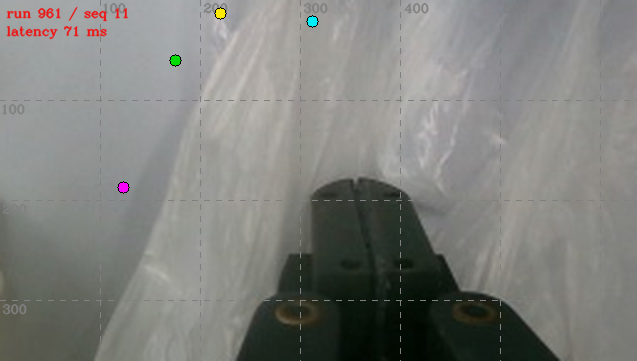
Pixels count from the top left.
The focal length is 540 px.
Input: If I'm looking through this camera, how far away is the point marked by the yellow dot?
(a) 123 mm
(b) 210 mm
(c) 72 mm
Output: a
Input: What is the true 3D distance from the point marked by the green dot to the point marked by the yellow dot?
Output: 18 mm
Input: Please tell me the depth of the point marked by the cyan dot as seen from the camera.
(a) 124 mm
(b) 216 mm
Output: a
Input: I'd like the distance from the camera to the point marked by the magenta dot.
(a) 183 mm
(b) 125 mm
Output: b
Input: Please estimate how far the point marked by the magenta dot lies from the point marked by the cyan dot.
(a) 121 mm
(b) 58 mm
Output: b
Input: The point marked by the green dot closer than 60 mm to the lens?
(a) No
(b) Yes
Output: a
